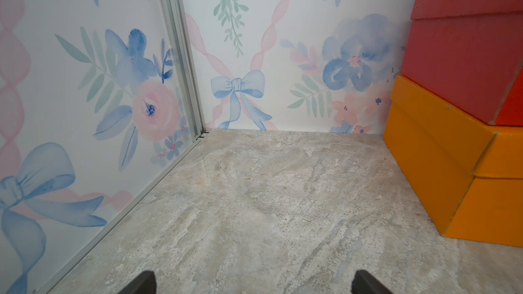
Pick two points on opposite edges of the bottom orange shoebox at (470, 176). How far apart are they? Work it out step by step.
Physical size ≈ 11.4 cm
Endpoints: (450, 237), (488, 125)
Size in pixels = √((488 - 450)² + (237 - 125)²) = 118 px
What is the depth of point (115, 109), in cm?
34.1
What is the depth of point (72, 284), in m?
0.213
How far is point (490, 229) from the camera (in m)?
0.207
